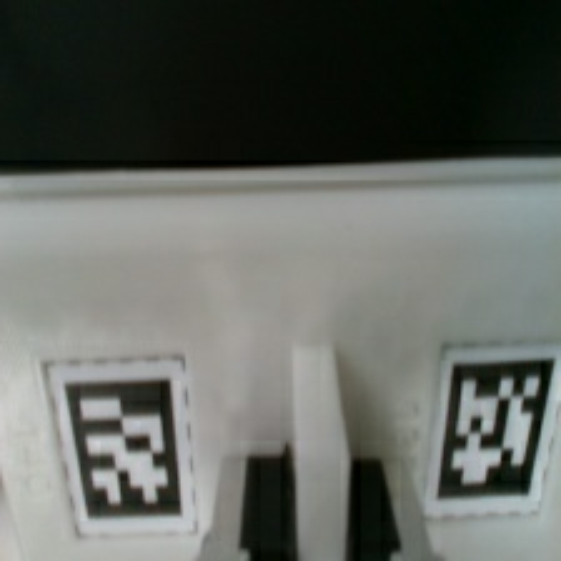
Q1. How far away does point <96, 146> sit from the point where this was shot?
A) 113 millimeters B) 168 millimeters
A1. A

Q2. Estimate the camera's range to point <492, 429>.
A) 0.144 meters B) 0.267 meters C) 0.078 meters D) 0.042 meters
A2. C

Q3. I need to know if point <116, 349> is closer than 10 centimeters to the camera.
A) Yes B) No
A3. A

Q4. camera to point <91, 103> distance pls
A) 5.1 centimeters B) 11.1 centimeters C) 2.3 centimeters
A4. B

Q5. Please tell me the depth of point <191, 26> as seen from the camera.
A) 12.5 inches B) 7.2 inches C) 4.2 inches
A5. C

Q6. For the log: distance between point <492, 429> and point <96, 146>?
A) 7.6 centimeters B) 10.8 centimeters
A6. B

